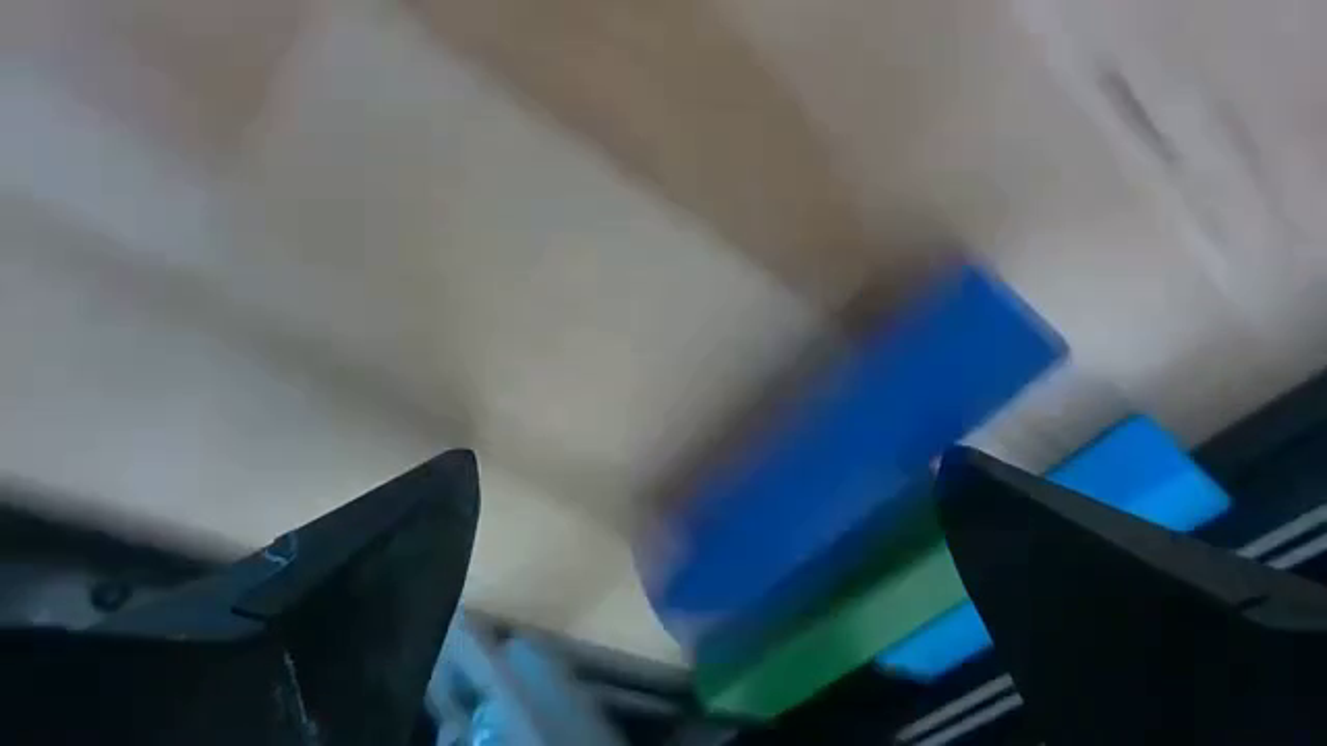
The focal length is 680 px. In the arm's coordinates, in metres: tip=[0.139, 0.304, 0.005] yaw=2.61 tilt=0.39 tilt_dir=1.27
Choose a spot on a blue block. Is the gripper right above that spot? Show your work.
Blue block: at (851, 467)
Spot straight below the gripper: (712, 423)
Gap right in the image ≈ 0.024 m
Gap up in the image ≈ -0.003 m
Image right, in the arm's axes = (cos(yaw), sin(yaw)) = (cos(2.61), sin(2.61)) = (-0.862, 0.507)
Image up, in the arm's axes = (-sin(yaw), cos(yaw)) = (-0.507, -0.862)
Move = gap right · image right + gap up · image up = 0.024 · (-0.862, 0.507) + (-0.003) · (-0.507, -0.862) = (-0.019, 0.015) m
Goal = tip + move = (0.139, 0.304) + (-0.019, 0.015) = (0.120, 0.319) m
Length of the move = √((-0.019)² + 0.015²) = 0.024 m
Lined up (within 0.02 m)? 0.024 ≥ 0.02, so no
